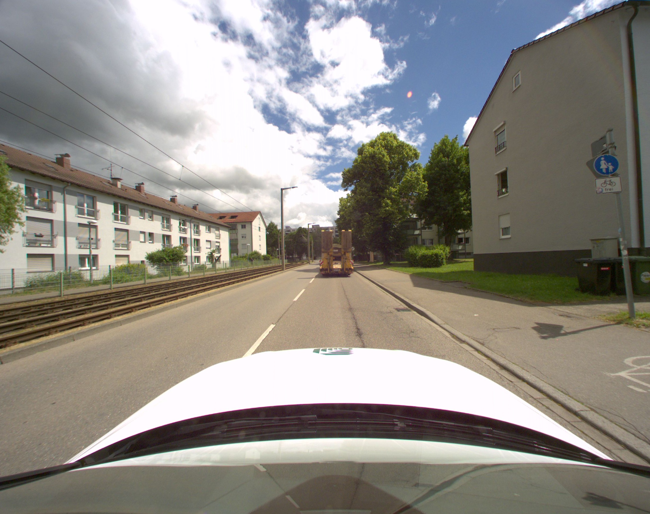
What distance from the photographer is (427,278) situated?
13.4m

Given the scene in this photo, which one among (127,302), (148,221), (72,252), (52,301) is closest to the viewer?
(127,302)

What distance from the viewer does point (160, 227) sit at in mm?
31505

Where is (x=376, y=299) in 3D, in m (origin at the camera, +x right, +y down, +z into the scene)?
(1.66, 1.53, 8.58)

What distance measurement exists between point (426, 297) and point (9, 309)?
1439cm

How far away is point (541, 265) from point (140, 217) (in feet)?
121

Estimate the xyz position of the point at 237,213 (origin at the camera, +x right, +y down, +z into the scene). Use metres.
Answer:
(-27.89, -12.46, 73.42)

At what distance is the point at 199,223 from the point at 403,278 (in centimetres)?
3759

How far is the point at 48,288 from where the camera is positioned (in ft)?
43.2

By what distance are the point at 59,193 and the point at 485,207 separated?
109 ft

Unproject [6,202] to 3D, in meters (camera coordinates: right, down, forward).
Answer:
(-16.02, -2.60, 12.04)

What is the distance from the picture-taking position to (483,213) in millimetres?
16465

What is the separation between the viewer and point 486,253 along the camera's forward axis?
16.2m

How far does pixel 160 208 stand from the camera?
31.6 m

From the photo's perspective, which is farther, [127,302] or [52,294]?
[52,294]

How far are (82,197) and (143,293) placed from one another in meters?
17.7

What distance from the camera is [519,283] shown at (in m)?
8.64

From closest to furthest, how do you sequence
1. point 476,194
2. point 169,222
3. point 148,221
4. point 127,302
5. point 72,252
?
point 127,302 → point 476,194 → point 72,252 → point 148,221 → point 169,222

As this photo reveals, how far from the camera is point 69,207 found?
21.0m

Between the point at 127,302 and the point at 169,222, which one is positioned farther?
the point at 169,222

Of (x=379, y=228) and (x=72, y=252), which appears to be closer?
(x=72, y=252)

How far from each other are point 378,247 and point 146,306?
82.6 ft

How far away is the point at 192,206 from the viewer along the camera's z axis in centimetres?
4714
